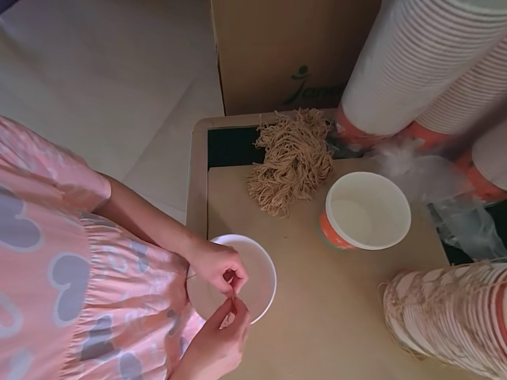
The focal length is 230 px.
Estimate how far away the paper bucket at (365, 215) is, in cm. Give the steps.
Edges: (319, 217), (411, 217)
Physical span ≈ 21.4 cm
Span in pixels = 411 − 319 = 92 px
Distance from the camera = focal length × physical span / span in pixels = 230 × 21.4 / 92 = 53.5 cm
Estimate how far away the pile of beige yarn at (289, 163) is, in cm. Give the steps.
Edges: (284, 113), (284, 216)
Physical span ≈ 28.3 cm
Span in pixels = 216 − 113 = 103 px
Distance from the camera = focal length × physical span / span in pixels = 230 × 28.3 / 103 = 63.2 cm
